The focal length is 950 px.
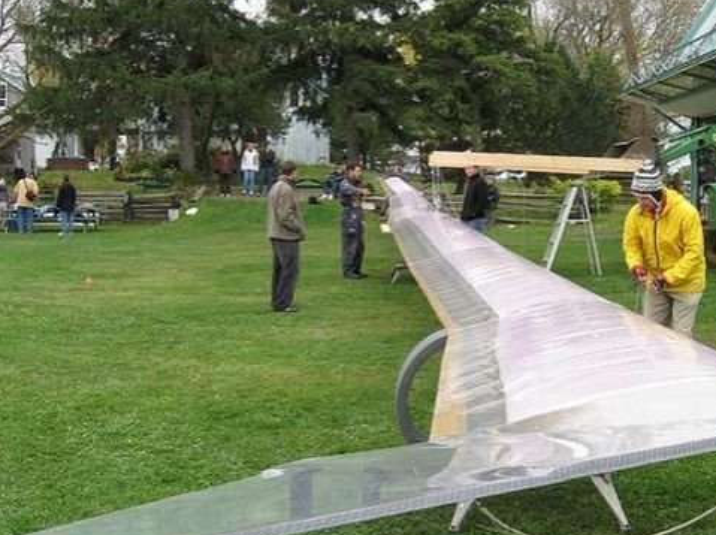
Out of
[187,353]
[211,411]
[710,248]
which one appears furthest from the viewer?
[710,248]

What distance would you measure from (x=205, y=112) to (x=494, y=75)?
9.18m

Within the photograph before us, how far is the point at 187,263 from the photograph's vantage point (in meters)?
16.8

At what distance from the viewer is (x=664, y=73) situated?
54.4ft

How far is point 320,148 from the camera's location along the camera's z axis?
157 feet

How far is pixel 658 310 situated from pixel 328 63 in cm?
2488

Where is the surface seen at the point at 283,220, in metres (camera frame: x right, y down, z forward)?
(-0.83, -0.52, 10.57)

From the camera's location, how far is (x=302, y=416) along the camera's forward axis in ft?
20.6

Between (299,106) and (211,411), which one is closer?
(211,411)

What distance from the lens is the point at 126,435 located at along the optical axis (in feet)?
19.2

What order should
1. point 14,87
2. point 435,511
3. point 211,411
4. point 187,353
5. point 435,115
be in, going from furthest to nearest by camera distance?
point 14,87
point 435,115
point 187,353
point 211,411
point 435,511

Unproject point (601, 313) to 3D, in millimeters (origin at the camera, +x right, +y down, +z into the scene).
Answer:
(1204, 225, 4655)

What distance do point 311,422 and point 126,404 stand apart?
1.40 meters

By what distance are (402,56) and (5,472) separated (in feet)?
86.9

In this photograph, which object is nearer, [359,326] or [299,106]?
[359,326]

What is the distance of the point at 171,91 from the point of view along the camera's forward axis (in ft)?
90.5

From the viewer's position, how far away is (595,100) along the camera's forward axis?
106 ft

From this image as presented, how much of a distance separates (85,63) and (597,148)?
16.9 meters

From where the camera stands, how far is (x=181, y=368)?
7.82 m

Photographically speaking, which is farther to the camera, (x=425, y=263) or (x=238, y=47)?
(x=238, y=47)

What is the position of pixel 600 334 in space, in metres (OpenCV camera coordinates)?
(1.05, 0.29, 4.07)

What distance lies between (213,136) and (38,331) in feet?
78.1

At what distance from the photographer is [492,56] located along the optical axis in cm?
2898
